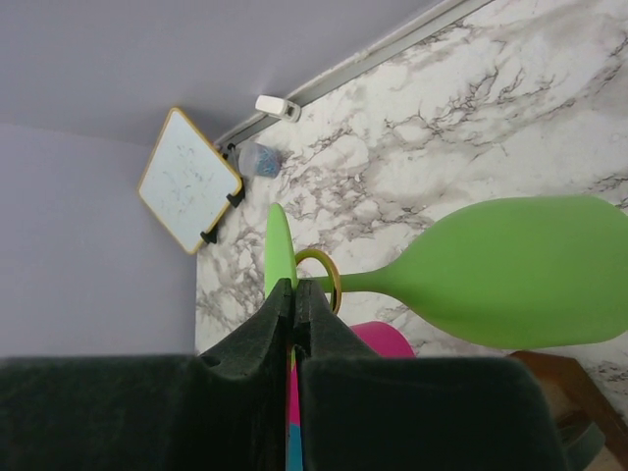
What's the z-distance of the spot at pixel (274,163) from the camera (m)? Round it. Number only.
0.68
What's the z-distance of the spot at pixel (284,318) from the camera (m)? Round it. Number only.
0.10
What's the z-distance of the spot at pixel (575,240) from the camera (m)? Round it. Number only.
0.16
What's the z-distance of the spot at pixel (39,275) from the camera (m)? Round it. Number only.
0.82
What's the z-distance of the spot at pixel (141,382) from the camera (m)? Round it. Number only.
0.03
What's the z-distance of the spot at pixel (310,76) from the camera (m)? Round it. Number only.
0.62
